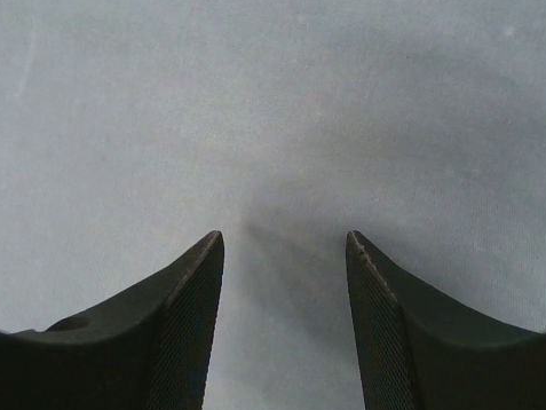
### Compute the depth of the point at column 42, row 56 in camera coordinates. No need to be exact. Write numbers in words.
Twenty-one centimetres

### Next, the distance between the point at column 179, row 214 and the point at column 42, row 56. No need to be exact. Write numbers in words.
Ten centimetres

### Could you check if the point at column 157, row 214 is closer to the camera than 27 centimetres?
Yes

### Depth to the point at column 157, row 237, please. No need to be exact. Write numbers in words.
Nineteen centimetres

### Can you tell how far the point at column 179, row 214 is from the camera? No need to be exact. Write numbers in words.
Nineteen centimetres

